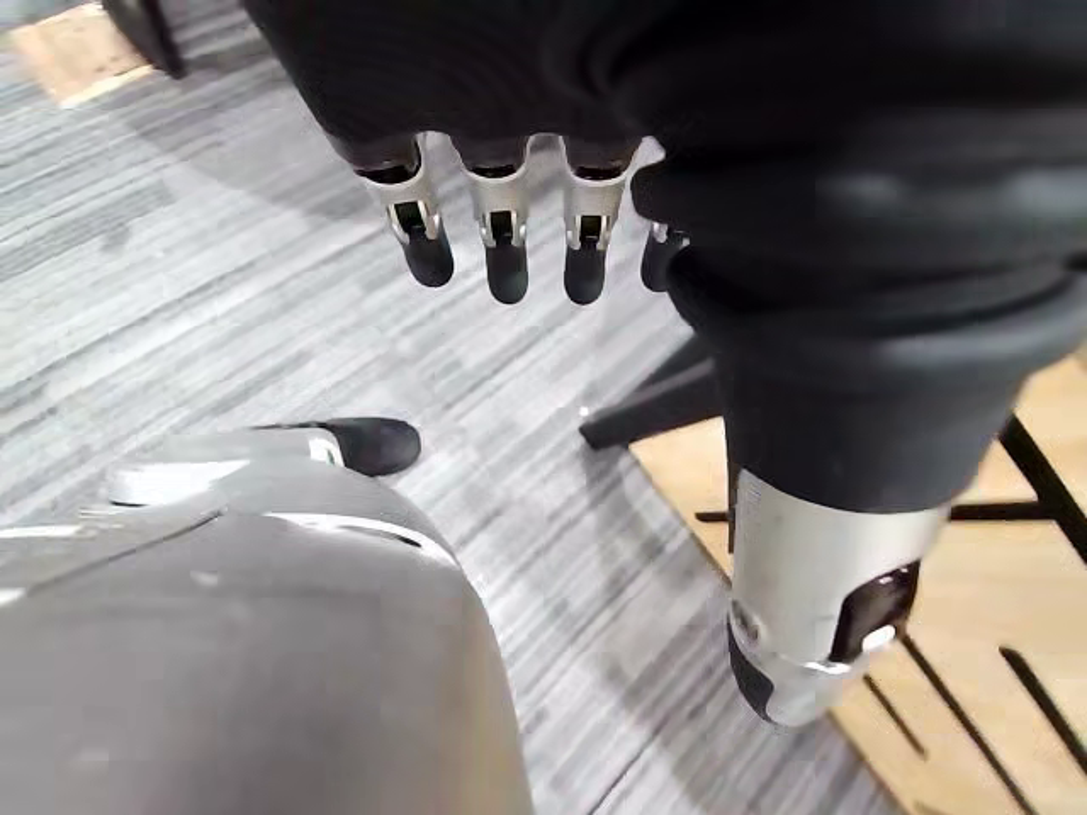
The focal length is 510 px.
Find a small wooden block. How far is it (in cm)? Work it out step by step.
Position in the image: (77, 55)
Edges: (32, 73), (119, 34)
Size in pixels = √((119 − 32)² + (73 − 34)²) = 95 px
True size ≈ 10.2 cm
Depth = focal length × true size / size in pixels = 510 × 10.2 / 95 = 54.8 cm
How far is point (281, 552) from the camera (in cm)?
17.9
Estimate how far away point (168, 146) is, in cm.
58.6
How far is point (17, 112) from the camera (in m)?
0.543
